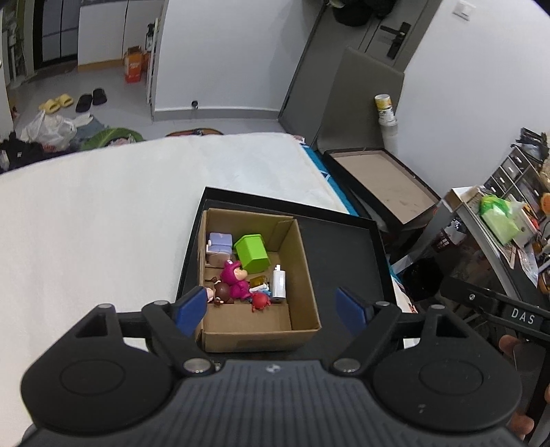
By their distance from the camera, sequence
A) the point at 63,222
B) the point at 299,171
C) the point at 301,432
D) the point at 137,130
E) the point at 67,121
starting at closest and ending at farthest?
1. the point at 301,432
2. the point at 63,222
3. the point at 299,171
4. the point at 67,121
5. the point at 137,130

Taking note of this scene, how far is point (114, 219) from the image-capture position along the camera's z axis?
16.92 inches

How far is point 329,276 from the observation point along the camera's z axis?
491 millimetres

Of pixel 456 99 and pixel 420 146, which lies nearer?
pixel 456 99

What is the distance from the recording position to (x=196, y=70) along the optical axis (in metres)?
1.262

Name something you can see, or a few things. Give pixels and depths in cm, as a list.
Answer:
- black tray (344, 248): 54.9 cm
- lilac block (219, 243): 40.8 cm
- green cube (252, 253): 40.6 cm
- red toy (260, 302): 38.4 cm
- white bottle (279, 284): 39.3 cm
- brown figurine (222, 292): 37.7 cm

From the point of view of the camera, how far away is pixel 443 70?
69.3cm

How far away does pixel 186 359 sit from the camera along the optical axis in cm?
6.1

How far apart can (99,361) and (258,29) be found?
165.3cm

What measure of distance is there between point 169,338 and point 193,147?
0.628m

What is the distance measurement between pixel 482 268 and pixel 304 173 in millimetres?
642

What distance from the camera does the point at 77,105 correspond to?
4.017 feet

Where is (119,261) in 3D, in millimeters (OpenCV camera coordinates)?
(-264, 53, 385)

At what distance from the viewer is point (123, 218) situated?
43.8cm

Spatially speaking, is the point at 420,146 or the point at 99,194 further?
the point at 420,146

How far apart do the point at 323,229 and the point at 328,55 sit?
1.236 meters

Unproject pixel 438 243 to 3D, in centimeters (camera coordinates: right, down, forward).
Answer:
(51.7, 4.0, 67.2)

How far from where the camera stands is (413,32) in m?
0.739
